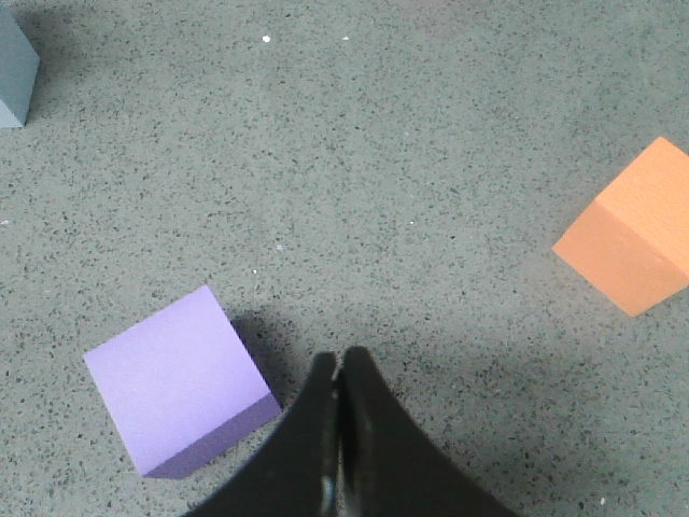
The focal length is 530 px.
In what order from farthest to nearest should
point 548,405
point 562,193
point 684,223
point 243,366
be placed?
point 562,193 → point 548,405 → point 684,223 → point 243,366

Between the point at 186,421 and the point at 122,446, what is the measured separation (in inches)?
2.95

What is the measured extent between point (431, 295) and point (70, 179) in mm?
237

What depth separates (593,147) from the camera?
35.9cm

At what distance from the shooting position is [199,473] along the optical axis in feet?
0.89

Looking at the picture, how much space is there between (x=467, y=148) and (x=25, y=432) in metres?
0.31

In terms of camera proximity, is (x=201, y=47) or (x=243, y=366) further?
(x=201, y=47)

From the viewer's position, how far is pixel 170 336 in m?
0.24

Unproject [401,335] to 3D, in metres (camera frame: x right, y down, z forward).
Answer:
(0.034, 0.051, 0.302)

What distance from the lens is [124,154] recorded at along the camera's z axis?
347 mm

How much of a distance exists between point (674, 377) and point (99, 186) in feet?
1.17

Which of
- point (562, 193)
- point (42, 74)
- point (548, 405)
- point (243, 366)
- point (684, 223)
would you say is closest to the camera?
point (243, 366)

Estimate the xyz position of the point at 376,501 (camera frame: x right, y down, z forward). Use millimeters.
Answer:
(4, 31, 65)

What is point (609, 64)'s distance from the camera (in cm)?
39.0

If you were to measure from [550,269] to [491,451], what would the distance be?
0.11 m

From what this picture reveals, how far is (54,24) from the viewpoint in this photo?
15.44 inches

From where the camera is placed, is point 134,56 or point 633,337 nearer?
point 633,337

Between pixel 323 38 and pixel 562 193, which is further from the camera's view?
pixel 323 38

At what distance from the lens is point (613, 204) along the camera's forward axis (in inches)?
10.63

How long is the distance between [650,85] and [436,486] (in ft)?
1.33

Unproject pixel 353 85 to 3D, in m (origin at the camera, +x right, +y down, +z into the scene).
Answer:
(0.009, -0.113, 0.375)

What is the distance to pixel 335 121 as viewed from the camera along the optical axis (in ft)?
1.19

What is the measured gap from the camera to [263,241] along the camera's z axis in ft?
1.06
